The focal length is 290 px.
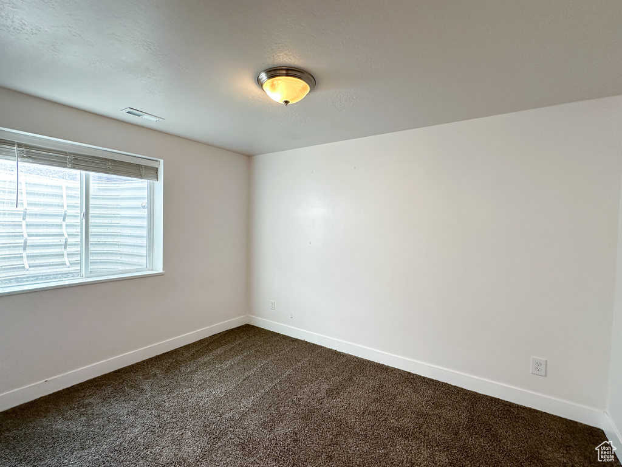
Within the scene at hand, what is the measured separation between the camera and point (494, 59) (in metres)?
1.57

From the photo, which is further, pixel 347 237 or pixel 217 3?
pixel 347 237

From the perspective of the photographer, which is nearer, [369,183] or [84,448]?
[84,448]

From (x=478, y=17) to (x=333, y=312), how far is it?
2775 millimetres

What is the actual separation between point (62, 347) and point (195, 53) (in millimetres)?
2538

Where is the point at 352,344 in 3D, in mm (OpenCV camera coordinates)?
(448, 1210, 3115)

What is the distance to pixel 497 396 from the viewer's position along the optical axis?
2318 mm

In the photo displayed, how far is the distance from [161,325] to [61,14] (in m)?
2.70

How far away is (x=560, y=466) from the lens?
65.4 inches

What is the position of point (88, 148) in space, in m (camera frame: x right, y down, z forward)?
(-2.00, -0.77, 2.56)

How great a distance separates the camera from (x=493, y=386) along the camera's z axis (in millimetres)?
2342

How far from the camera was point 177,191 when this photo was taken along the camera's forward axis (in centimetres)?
317

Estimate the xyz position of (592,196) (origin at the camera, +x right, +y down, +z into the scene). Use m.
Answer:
(1.99, -0.26, 2.02)

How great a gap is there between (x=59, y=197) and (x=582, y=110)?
420 cm

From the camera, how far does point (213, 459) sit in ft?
5.49

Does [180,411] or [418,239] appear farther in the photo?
[418,239]

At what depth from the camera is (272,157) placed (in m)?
3.75

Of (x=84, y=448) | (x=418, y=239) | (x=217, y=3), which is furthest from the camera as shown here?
(x=418, y=239)

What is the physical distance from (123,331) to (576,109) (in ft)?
13.8

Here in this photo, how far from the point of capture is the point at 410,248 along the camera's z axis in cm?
275

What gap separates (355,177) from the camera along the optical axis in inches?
121

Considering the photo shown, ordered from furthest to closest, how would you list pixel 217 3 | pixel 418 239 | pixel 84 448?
pixel 418 239 → pixel 84 448 → pixel 217 3

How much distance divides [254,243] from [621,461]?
3.67 metres
